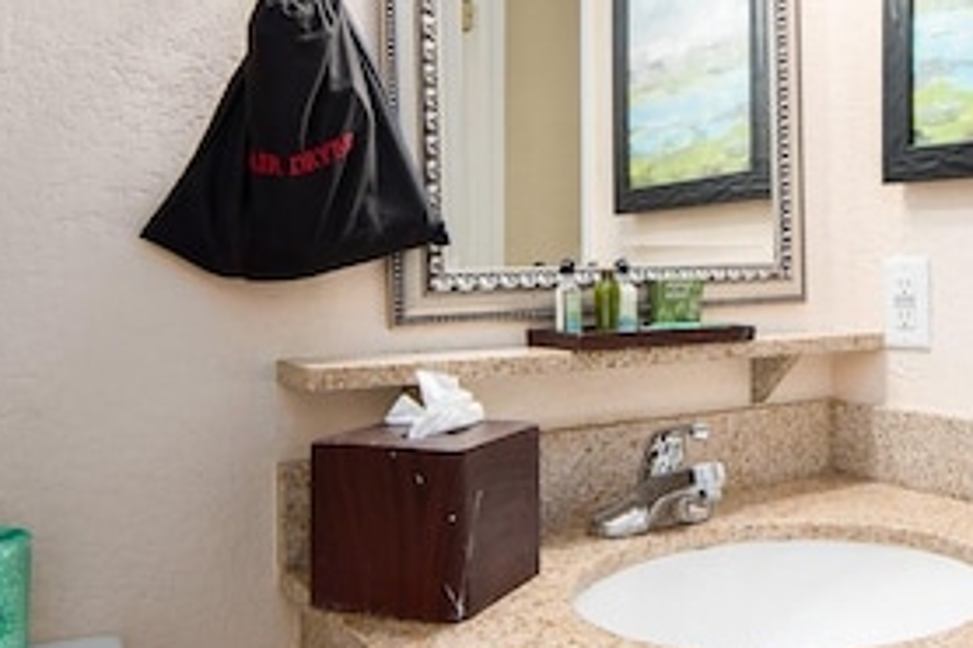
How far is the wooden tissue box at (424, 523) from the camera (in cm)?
79.1
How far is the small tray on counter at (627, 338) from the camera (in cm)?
105.3
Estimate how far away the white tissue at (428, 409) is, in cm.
85.6
